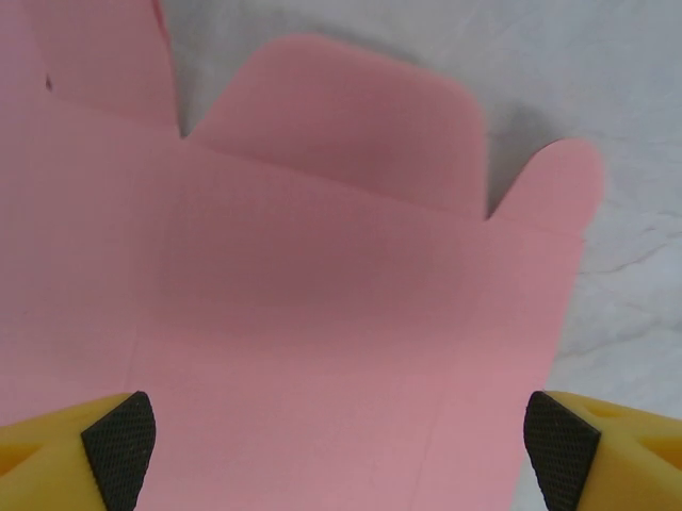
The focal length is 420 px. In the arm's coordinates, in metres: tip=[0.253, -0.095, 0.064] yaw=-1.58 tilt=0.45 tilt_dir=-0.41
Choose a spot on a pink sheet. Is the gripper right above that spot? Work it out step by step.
Pink sheet: pixel (292, 270)
Where the gripper would land: (311, 357)
Error right in the picture ≈ -0.005 m
Error up in the picture ≈ 0.029 m
Picture right, in the arm's axes = (cos(yaw), sin(yaw)) = (cos(-1.58), sin(-1.58)) = (-0.009, -1.000)
Picture up, in the arm's axes = (-sin(yaw), cos(yaw)) = (1.000, -0.009)
Move = error right * picture right + error up * picture up = -0.005 * (-0.009, -1.000) + 0.029 * (1.000, -0.009) = (0.029, 0.005) m
Goal = tip + move = (0.253, -0.095) + (0.029, 0.005) = (0.282, -0.090) m
Distance to move = sqrt(0.029^2 + 0.005^2) = 0.029 m
Lined up (within 0.02 m)? 0.029 >= 0.02, so no
